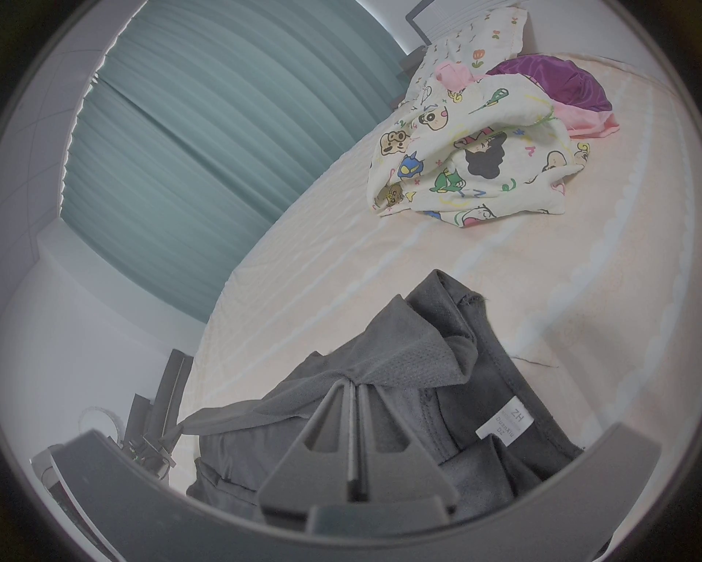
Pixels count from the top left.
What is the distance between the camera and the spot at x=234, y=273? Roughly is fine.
1187 millimetres
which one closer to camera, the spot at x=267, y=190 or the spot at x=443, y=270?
the spot at x=443, y=270
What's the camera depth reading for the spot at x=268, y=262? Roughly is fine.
628 millimetres
